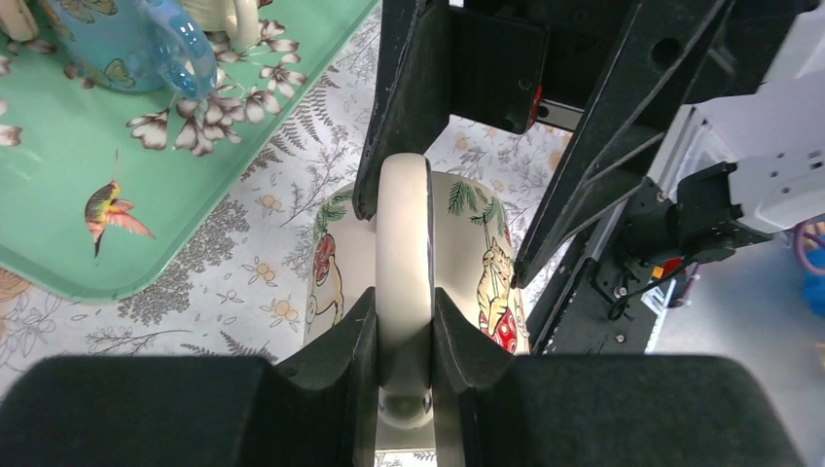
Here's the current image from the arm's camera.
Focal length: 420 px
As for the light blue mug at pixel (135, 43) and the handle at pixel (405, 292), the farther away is the light blue mug.
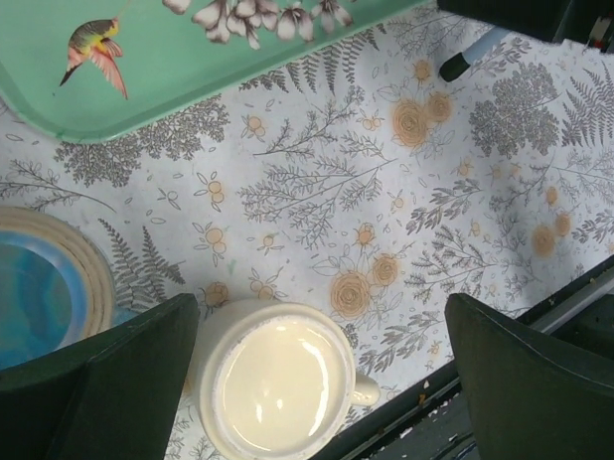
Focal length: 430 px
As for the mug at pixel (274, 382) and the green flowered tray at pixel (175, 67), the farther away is the green flowered tray.
